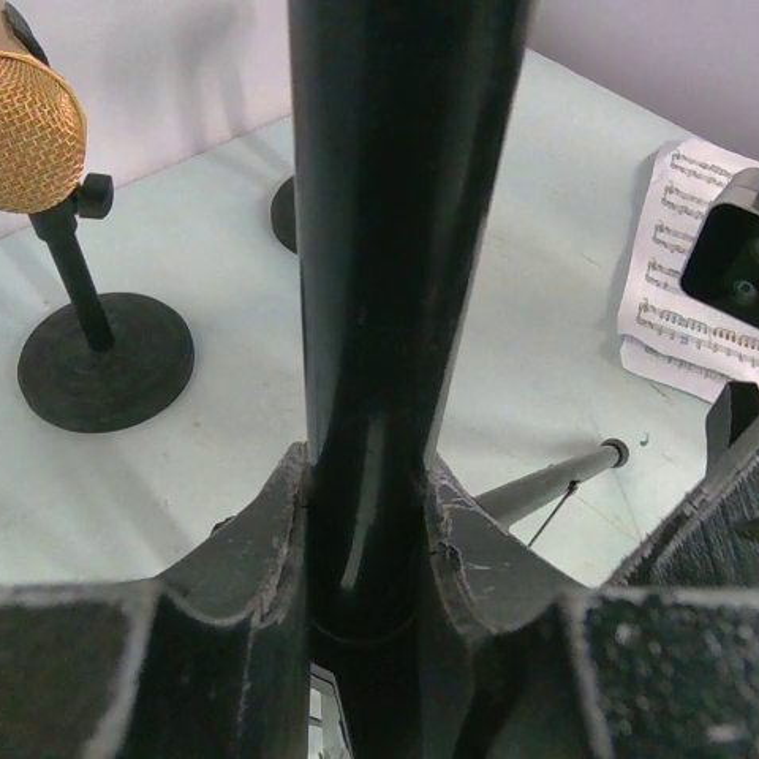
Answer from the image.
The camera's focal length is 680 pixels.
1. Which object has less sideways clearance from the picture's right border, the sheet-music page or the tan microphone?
The sheet-music page
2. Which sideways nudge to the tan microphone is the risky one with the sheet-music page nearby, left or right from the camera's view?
Right
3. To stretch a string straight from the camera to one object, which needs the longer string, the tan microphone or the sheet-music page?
The sheet-music page
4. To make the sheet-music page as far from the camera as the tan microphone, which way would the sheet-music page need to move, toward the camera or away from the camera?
Toward the camera
